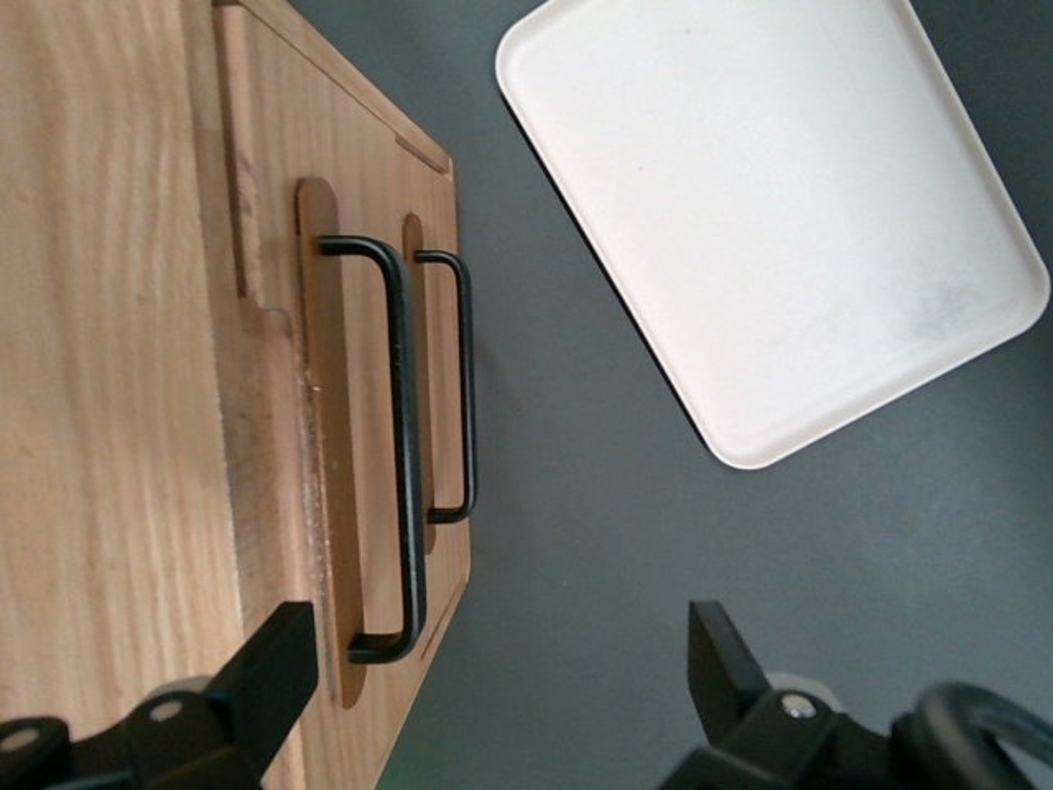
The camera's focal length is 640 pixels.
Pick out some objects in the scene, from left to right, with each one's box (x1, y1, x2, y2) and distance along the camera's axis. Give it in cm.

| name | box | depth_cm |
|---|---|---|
| wooden cabinet | [0, 0, 469, 788] | 18.6 |
| white tray | [497, 0, 1050, 469] | 46.7 |

